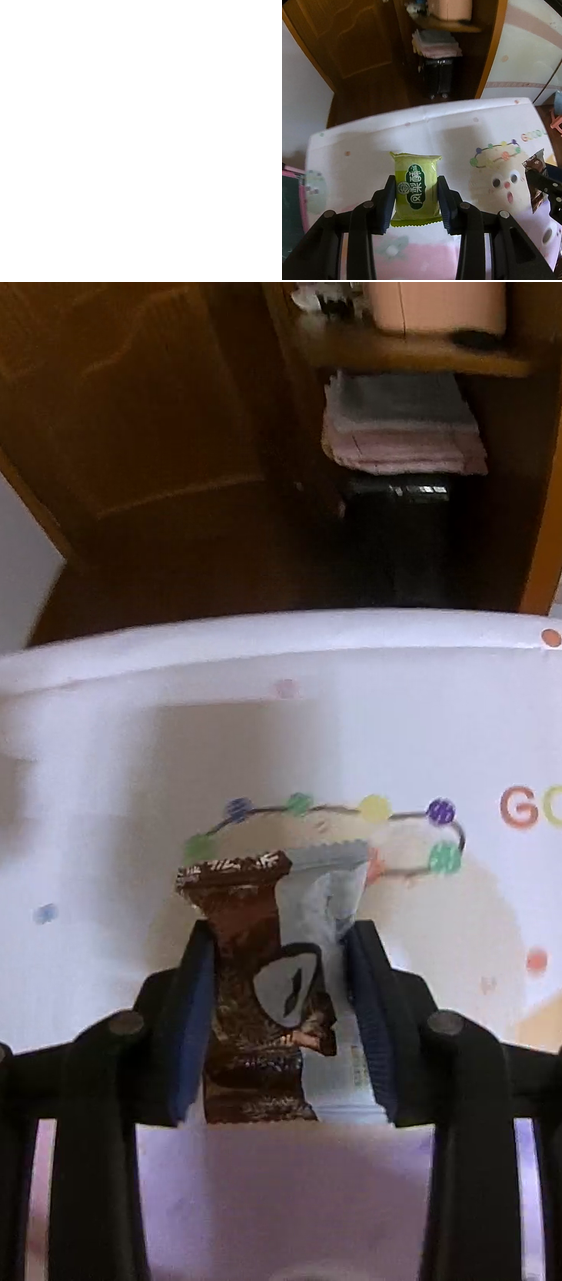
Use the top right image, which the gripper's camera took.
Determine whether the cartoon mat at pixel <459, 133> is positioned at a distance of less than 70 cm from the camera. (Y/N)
Y.
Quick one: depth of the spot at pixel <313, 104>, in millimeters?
857 mm.
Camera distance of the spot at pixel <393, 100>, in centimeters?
115.5 cm.
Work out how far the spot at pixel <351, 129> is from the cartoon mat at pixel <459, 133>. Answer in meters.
0.250 m.
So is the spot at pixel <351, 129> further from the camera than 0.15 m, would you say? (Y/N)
Y.
